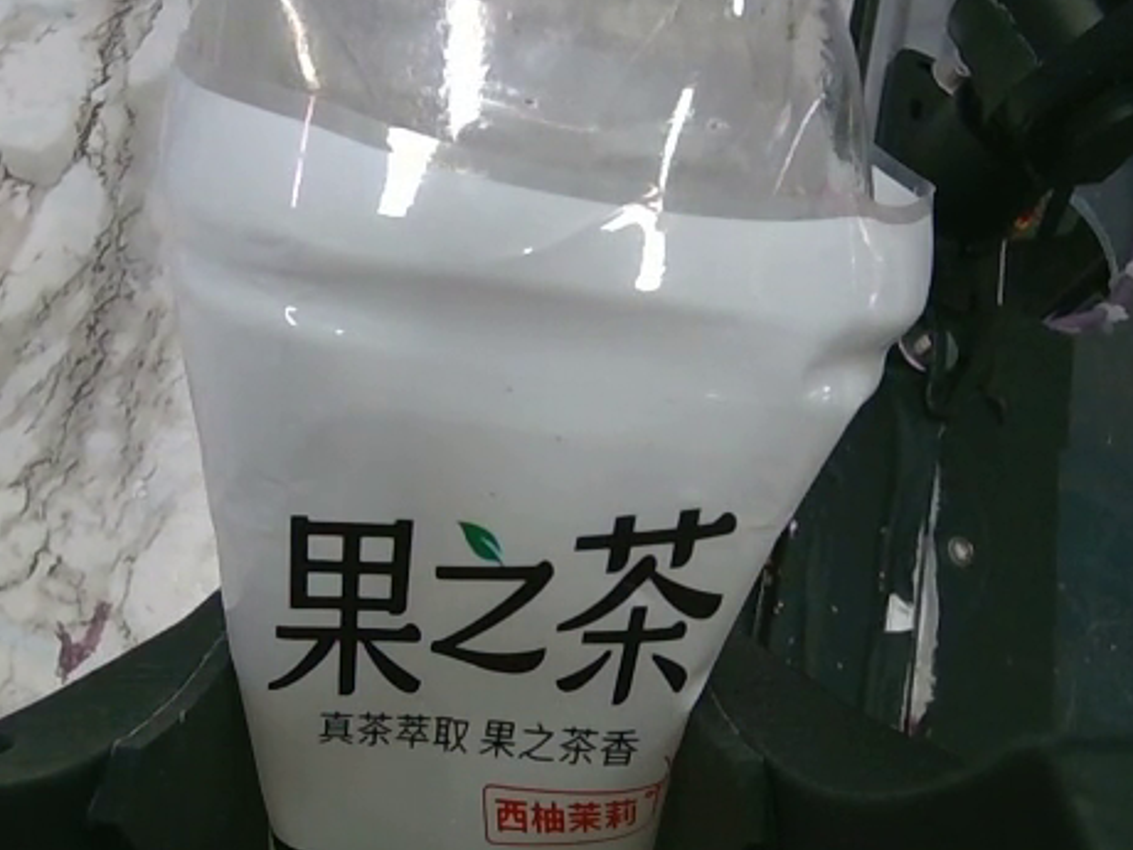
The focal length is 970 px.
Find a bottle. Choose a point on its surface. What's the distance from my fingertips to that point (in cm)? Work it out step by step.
Where the fingertips would meet: pixel (469, 568), depth ≈ 14.9 cm
Bottle: pixel (545, 267), depth ≈ 7.2 cm
Ahead = object depth - fingertip depth = 7.2 - 14.9 = -7.7 cm
Right of the fingertips ≈ 0.9 cm
Down from the fingertips ≈ -3.2 cm
Total distance = sqrt(ahead^2 + right^2 + down^2) = sqrt((-7.7)^2 + 0.9^2 + (-3.2)^2) = 8.4 cm
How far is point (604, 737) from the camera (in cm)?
9.0
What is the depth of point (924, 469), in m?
0.421
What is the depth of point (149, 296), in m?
0.373
